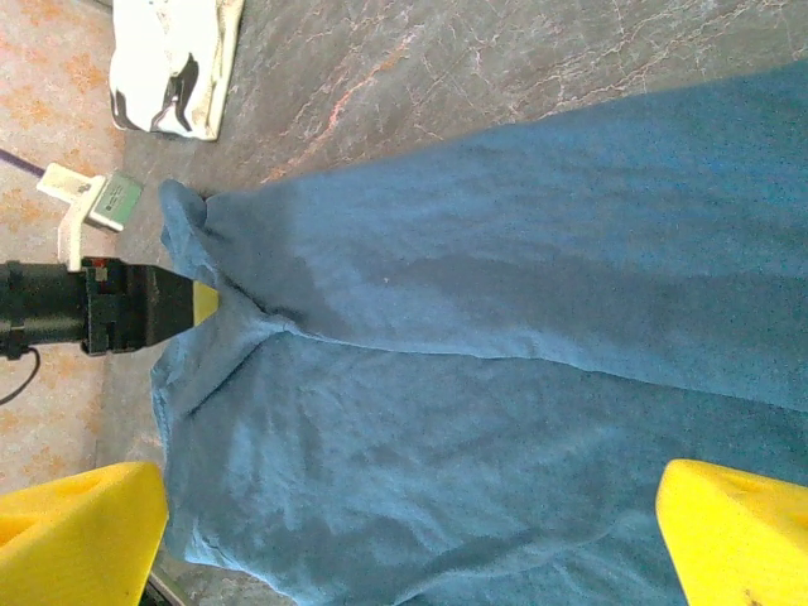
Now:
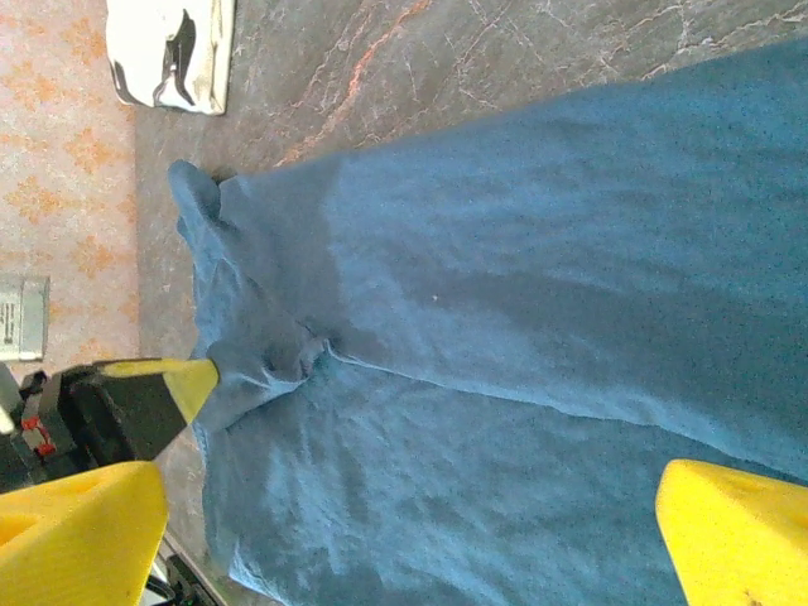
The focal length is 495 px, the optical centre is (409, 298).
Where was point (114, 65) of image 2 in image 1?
[115, 93]
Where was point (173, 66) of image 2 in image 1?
[175, 97]
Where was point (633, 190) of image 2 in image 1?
[526, 194]
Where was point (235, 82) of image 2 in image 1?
[229, 114]
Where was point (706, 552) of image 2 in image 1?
on the gripper
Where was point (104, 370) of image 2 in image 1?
moved
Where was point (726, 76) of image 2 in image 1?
[580, 120]
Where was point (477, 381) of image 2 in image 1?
[416, 343]
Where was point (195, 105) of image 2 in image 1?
[191, 131]
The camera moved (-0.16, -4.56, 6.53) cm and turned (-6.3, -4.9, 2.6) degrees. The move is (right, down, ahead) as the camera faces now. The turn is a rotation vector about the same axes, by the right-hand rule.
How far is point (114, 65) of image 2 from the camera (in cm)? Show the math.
In image 1: (115, 93)
Lens distortion: small
Corrected for the turn = (115, 93) rotated by (6.3, 4.9, -2.6) degrees = (147, 51)
Disparity in x = 147 - 114 = 33 px
Pixels from centre = 147 - 409 = -262 px
Depth = (focal length * move right - pixels from centre * move ahead) / disparity = (495 * (-0.16) - (-262) * 6.53) / 33 = (-79.2 - (-1710.86)) / 33 = 1631.66 / 33 = 49.4 cm
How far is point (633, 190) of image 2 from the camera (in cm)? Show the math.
In image 1: (526, 194)
Lens distortion: small
Corrected for the turn = (526, 194) rotated by (6.3, 4.9, -2.6) degrees = (570, 126)
Disparity in y = 126 - 190 = -64 px
Pixels from centre = 126 - 298 = -172 px
Depth = (focal length * move down - pixels from centre * move ahead) / disparity = (495 * (-4.56) - (-172) * 6.53) / (-64) = (-2257.2 - (-1123.16)) / (-64) = -1134.04 / (-64) = 17.7 cm
